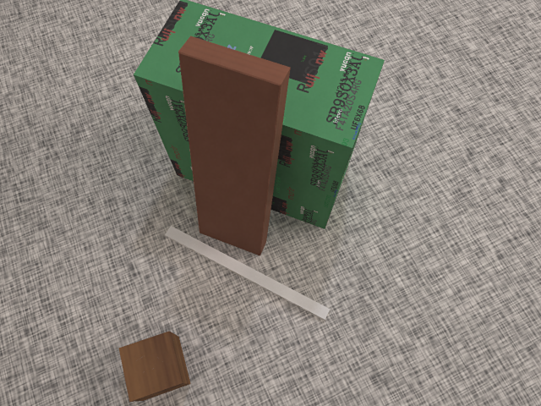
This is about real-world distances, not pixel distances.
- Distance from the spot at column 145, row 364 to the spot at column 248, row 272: 9 cm
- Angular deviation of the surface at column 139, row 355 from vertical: 90 deg
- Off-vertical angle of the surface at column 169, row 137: 0 deg
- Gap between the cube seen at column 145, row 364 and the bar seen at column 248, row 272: 6 cm
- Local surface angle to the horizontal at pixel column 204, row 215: 78 deg
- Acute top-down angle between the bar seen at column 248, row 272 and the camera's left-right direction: 28 deg
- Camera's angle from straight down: 23 deg
